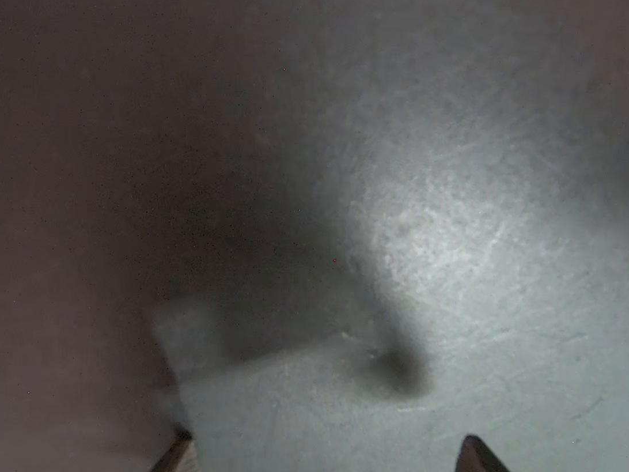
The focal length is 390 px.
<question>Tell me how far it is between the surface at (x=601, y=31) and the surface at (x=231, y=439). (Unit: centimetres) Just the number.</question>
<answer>11.2</answer>
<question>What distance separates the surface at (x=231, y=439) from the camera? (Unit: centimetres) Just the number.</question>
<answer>9.4</answer>
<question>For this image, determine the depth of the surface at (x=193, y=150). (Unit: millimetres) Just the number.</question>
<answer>64</answer>
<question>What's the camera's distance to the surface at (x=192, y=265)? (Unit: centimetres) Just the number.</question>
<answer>7.3</answer>
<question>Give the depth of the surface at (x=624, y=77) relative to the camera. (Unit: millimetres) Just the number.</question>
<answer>76</answer>
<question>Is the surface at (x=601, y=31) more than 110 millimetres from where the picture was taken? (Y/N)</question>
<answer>N</answer>
